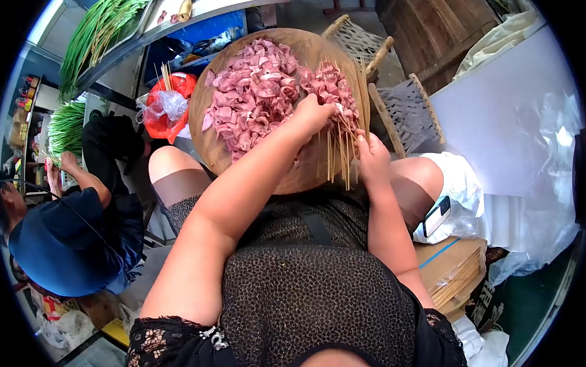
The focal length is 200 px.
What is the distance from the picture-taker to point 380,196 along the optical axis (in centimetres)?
34.0

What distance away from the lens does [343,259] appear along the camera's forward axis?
0.237 m

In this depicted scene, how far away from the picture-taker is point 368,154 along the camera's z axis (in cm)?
35.1

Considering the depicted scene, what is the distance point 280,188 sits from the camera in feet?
1.465

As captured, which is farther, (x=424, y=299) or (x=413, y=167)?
(x=413, y=167)

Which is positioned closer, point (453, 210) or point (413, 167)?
point (413, 167)

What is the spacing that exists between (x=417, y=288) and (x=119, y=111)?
159.2 cm

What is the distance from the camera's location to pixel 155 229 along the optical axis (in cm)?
85.0

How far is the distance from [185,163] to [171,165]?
33 mm

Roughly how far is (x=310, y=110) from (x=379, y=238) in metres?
0.266

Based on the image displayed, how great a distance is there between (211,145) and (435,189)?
0.538 meters

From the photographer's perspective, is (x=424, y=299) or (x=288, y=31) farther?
(x=288, y=31)

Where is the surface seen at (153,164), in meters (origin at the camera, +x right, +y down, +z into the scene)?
(-0.314, -0.042, 0.356)

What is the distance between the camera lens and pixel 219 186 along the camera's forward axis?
0.256 metres

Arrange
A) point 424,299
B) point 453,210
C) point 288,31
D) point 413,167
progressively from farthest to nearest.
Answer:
1. point 453,210
2. point 288,31
3. point 413,167
4. point 424,299

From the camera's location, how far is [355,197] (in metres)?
0.450

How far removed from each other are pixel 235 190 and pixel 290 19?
104.3cm

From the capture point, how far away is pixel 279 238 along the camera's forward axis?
325mm

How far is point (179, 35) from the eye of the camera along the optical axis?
2.176 ft

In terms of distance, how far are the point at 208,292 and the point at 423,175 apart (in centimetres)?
42.9

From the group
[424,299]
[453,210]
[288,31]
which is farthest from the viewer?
[453,210]

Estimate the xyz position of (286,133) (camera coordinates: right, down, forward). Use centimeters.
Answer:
(-0.9, -7.7, 29.6)

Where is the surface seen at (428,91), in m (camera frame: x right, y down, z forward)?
(0.643, -0.430, 0.681)
